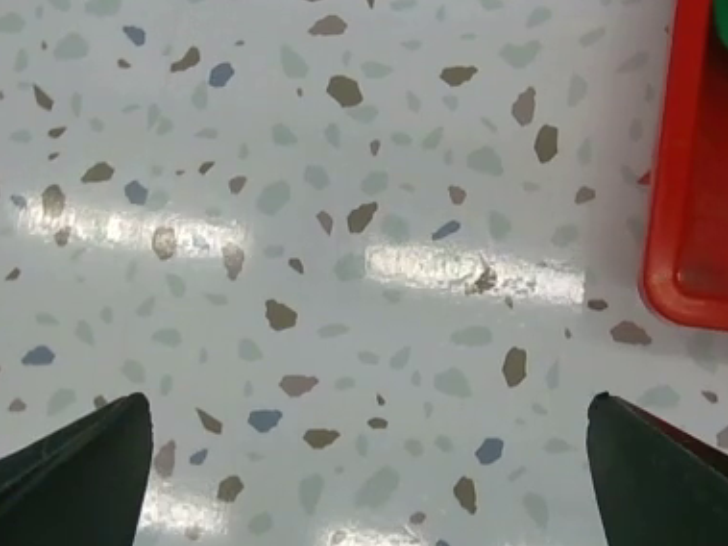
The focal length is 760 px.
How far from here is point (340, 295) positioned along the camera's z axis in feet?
1.338

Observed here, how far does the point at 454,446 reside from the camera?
1.283ft

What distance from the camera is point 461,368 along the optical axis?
0.395 metres

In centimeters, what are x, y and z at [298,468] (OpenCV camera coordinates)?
(-3.5, 10.5, 40.0)

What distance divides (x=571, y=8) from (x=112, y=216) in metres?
0.275

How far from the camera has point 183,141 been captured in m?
0.429

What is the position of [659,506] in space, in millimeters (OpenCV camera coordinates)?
(45, 35, 111)

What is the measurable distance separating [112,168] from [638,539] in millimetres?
378

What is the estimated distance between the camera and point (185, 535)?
1.321 feet

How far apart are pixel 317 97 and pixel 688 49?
191 millimetres

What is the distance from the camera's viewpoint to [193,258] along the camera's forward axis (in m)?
0.420

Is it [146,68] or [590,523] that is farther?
[146,68]

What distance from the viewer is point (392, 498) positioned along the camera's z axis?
39.2 cm

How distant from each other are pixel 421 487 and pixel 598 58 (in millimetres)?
245

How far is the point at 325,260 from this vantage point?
0.411 m

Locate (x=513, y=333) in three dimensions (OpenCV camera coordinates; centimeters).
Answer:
(7.9, 3.2, 39.4)

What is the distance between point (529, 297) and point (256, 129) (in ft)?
0.572

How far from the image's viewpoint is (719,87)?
38.9cm

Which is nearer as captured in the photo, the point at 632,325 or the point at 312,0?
the point at 632,325

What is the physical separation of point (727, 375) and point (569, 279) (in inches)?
3.67
